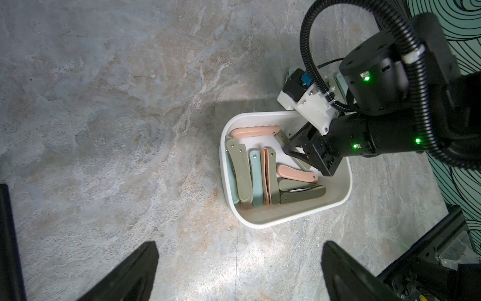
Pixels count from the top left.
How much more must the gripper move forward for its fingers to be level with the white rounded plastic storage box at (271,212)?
~14.8 centimeters
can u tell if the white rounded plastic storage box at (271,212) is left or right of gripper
right
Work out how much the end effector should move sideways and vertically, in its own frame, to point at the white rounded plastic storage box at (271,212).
5.7 centimeters right, then 12.2 centimeters down
